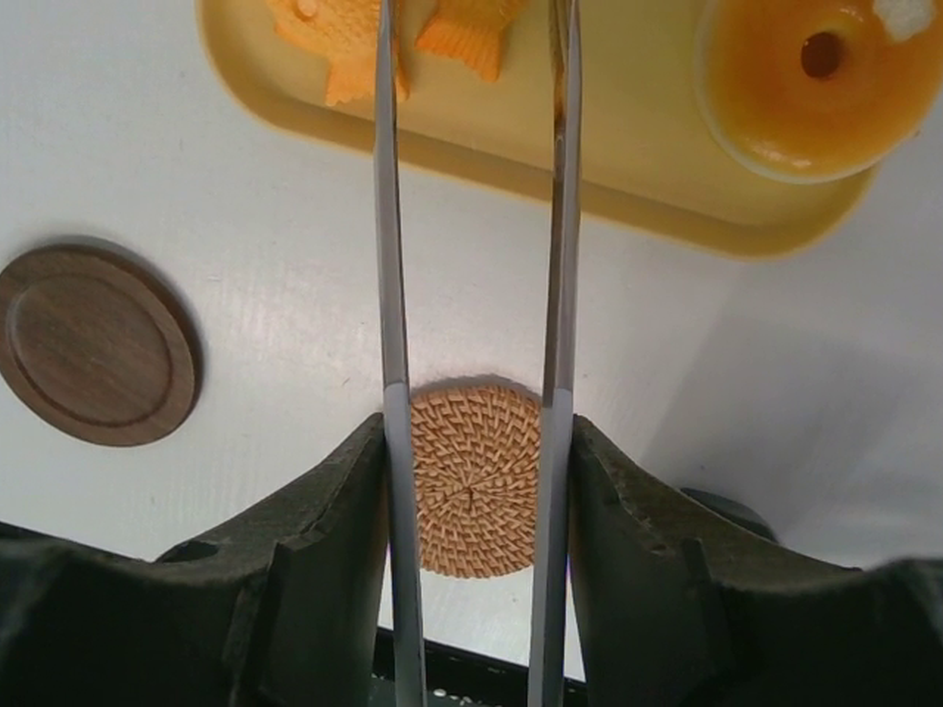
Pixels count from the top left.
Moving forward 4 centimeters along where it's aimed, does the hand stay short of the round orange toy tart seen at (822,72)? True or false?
true
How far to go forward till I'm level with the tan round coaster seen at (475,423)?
0.061 meters in the pointing direction.
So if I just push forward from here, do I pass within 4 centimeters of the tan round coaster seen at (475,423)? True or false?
false
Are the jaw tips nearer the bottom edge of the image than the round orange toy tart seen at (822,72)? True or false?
True.
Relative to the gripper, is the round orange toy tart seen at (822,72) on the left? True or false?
false
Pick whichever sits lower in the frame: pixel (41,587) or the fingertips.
Pixel (41,587) is lower in the frame.
